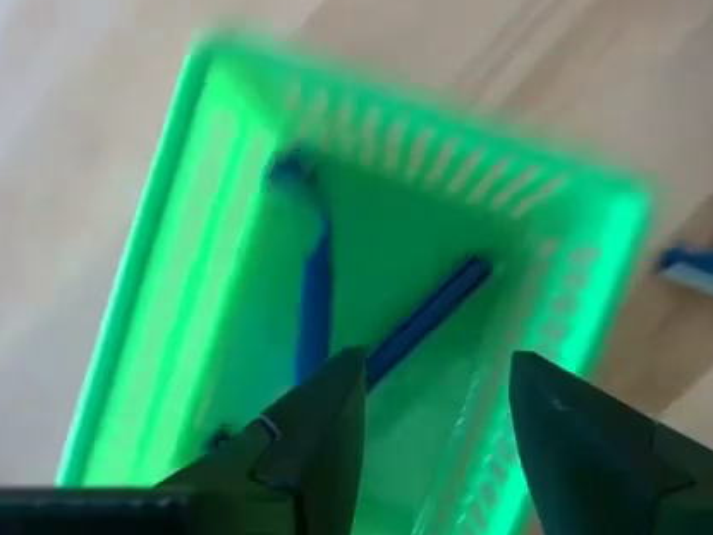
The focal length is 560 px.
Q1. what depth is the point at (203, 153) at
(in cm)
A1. 13.7 cm

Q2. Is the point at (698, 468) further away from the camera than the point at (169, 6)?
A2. no

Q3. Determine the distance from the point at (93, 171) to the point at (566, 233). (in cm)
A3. 15.3 cm

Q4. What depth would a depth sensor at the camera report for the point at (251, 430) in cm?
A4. 7.3 cm

